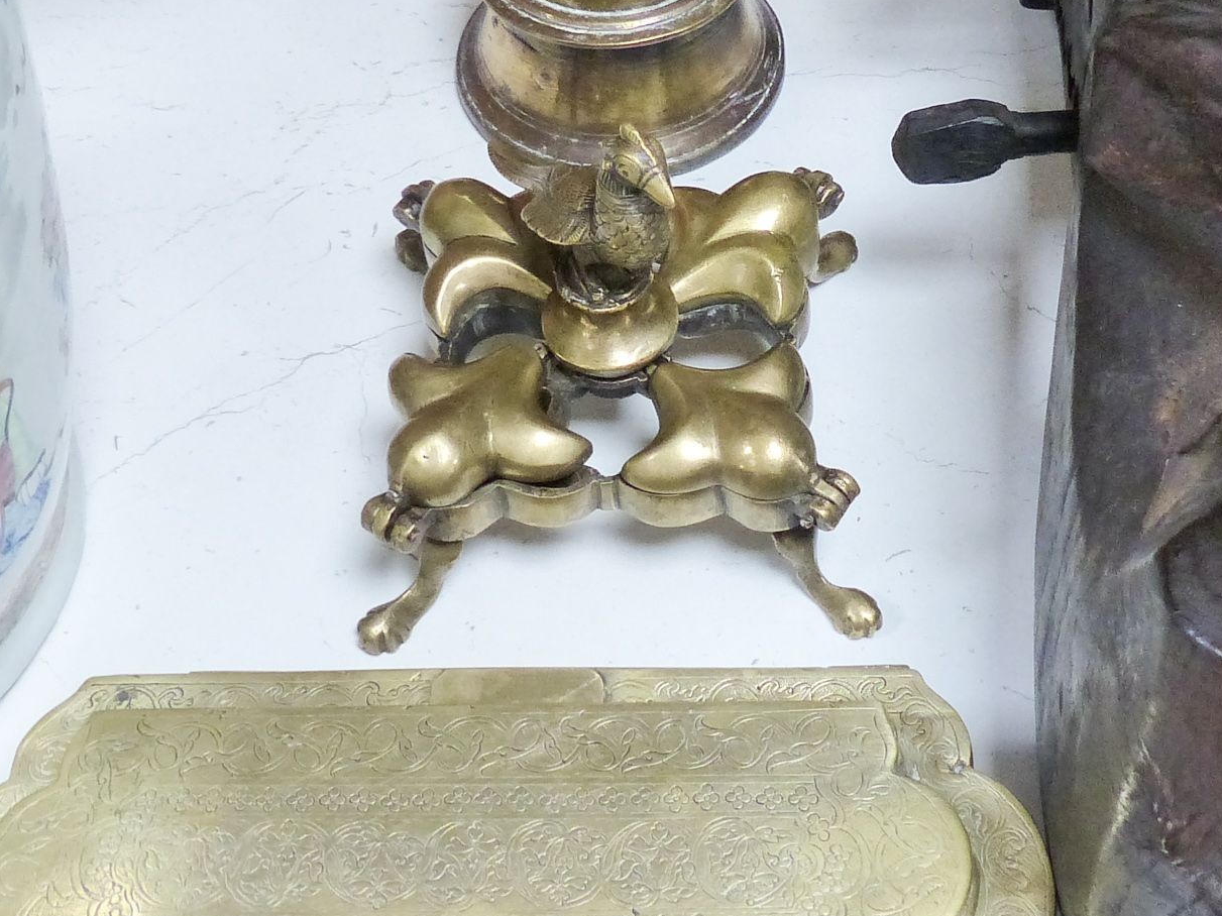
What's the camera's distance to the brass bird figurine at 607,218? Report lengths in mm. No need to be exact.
761

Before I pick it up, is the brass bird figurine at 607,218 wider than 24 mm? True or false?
True

